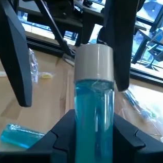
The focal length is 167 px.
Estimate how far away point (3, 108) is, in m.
0.330
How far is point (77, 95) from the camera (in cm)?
8.8
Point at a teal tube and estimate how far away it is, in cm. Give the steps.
Position in the image: (95, 114)
Edges: (75, 111), (113, 111)
Size in the image = 113 - 75 = 38 px
True size ≈ 2.0 cm
Depth = focal length × true size / size in the image = 167 × 2.0 / 38 = 8.8 cm
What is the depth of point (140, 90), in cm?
60.5
